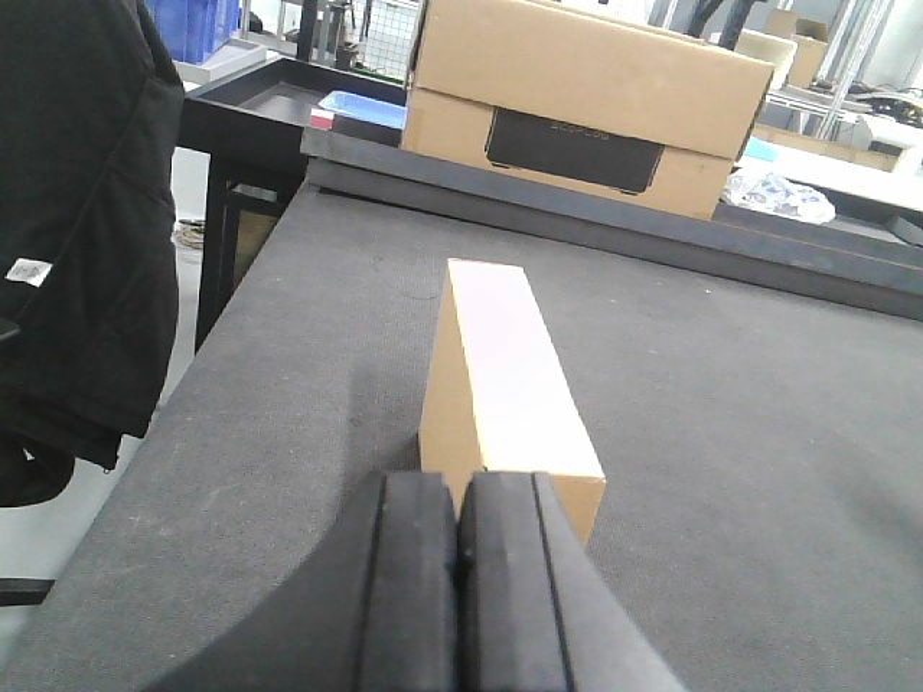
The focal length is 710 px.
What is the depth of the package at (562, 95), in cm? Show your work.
Actual size ≈ 47.4 cm
Endpoints: (415, 60), (745, 139)
Apparent size = √((745 - 415)² + (139 - 60)²) = 339 px
Depth = focal length × actual size / apparent size = 710 × 47.4 / 339 = 99.3 cm
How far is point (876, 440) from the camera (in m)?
0.719
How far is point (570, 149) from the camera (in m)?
1.012
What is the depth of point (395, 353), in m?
0.656
